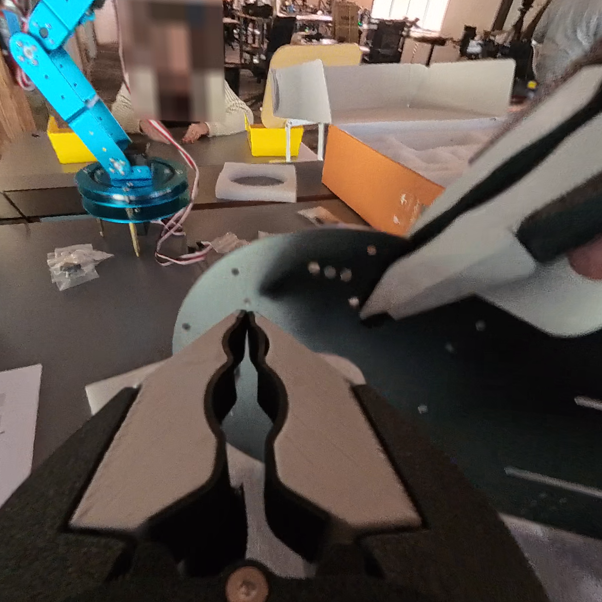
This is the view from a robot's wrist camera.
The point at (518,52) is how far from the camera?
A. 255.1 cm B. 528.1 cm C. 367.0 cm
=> C
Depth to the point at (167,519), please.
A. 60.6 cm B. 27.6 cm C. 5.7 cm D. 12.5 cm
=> C
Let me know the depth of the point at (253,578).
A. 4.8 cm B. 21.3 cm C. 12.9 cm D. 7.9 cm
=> A
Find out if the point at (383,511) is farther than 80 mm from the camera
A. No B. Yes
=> A
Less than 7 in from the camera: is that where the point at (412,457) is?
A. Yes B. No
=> A
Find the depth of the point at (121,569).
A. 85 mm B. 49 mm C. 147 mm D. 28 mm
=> B
